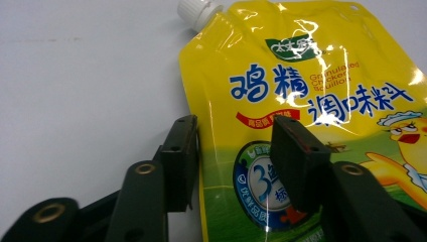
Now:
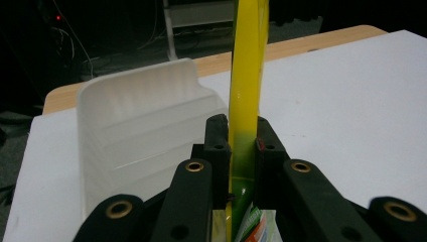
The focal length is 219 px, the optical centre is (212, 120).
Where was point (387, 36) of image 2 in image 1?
out of view
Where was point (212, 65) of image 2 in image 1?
out of view
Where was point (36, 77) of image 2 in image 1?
out of view
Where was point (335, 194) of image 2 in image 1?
on the gripper
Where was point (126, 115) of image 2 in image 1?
out of view
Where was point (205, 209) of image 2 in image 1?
on the gripper
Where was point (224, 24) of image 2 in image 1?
out of view
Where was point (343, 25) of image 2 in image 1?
out of view
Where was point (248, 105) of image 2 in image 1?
moved
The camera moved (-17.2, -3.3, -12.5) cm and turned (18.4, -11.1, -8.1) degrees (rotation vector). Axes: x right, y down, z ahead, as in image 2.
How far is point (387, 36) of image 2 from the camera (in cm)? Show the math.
Match in image 1: out of view, so can't triangulate
Depth by eye ≈ 49.9 cm
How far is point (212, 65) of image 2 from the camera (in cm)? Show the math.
Match in image 1: out of view, so can't triangulate
Depth by eye ≈ 43.7 cm
